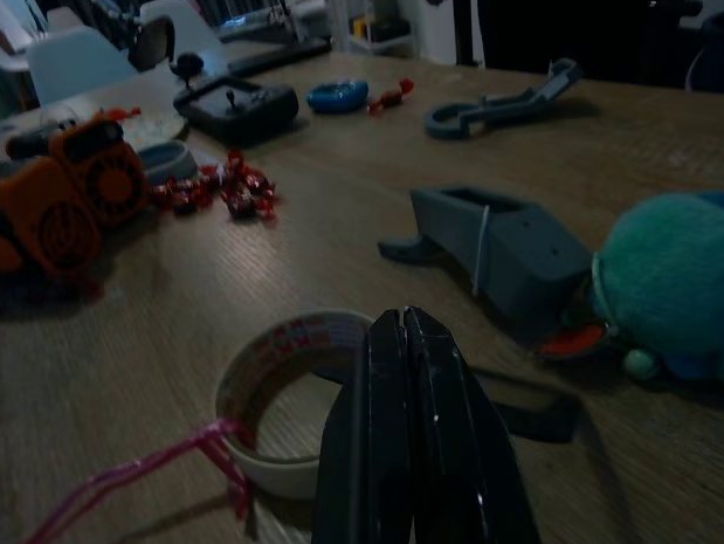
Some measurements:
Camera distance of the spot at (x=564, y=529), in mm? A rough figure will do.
Estimated at 157 millimeters.

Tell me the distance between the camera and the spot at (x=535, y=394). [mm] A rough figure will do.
The depth is 201 millimeters.

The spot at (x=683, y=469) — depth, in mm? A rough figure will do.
I'd say 163 millimeters.

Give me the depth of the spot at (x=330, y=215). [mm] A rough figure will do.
Estimated at 359 millimeters.

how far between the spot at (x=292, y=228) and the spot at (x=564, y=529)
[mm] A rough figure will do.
It comes to 262 millimeters.

